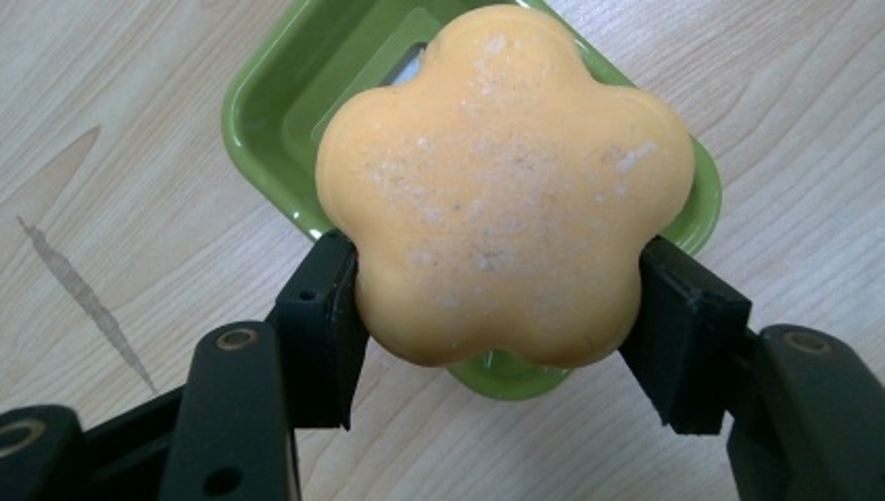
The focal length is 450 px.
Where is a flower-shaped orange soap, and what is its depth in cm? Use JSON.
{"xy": [506, 170], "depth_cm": 6.9}
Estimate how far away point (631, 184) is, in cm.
7.0
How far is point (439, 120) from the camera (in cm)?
6.9
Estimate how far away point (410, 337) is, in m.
0.076
